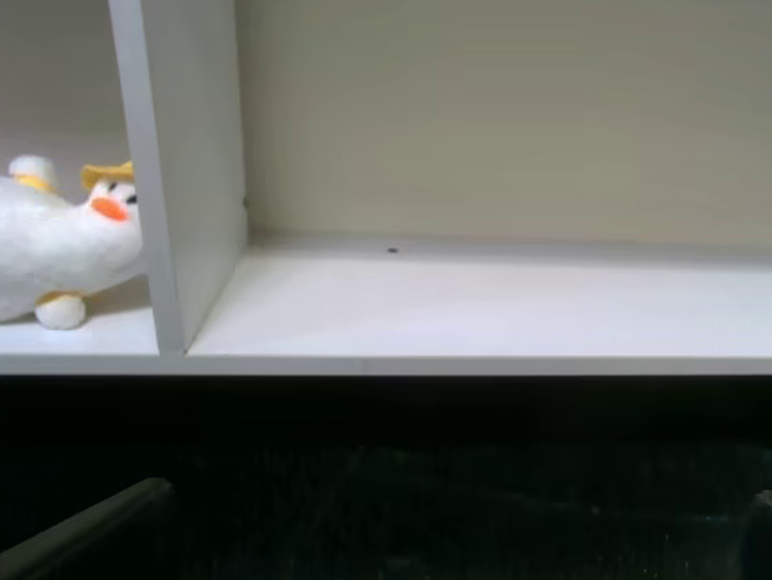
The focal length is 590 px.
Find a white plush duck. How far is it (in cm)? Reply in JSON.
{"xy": [17, 252], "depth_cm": 29.1}
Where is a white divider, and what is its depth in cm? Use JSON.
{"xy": [175, 38], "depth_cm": 27.5}
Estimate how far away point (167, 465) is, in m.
0.354
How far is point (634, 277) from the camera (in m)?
0.441
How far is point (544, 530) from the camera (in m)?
0.332
